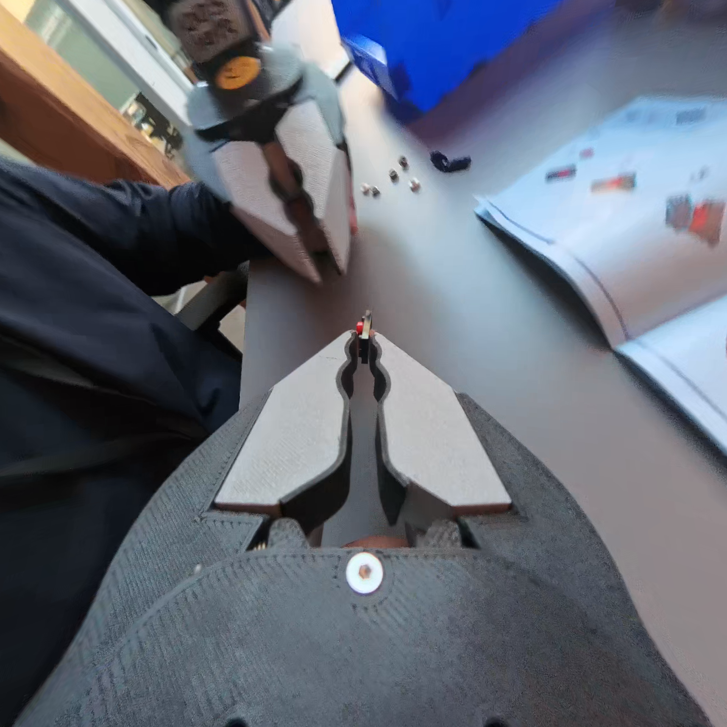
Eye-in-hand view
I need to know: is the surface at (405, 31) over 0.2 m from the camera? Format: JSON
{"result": true}
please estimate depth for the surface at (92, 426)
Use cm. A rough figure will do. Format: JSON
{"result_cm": 22}
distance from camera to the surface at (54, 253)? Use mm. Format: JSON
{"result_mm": 245}
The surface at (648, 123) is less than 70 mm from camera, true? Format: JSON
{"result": false}
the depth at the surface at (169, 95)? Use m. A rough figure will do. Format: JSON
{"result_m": 3.66}
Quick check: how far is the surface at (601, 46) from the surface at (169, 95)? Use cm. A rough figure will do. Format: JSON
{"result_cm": 521}
